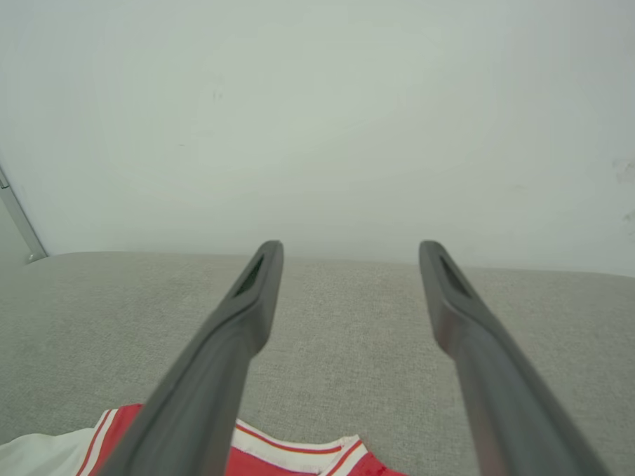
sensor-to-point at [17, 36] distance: 721mm.
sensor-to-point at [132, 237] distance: 897mm.
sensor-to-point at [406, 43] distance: 533mm.
